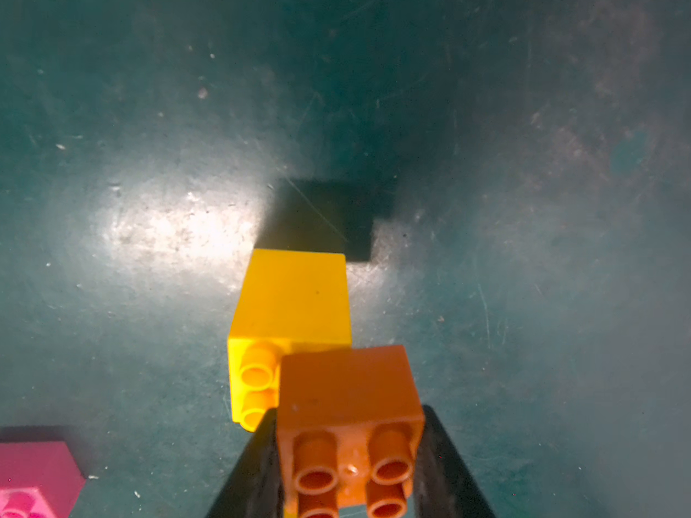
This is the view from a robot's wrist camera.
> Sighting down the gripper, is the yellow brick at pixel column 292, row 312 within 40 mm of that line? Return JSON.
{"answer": true}
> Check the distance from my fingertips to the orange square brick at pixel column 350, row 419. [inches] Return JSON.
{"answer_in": 1.1}
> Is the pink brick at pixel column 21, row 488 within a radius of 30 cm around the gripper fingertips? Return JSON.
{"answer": true}
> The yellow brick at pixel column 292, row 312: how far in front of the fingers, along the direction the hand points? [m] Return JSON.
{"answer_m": 0.018}
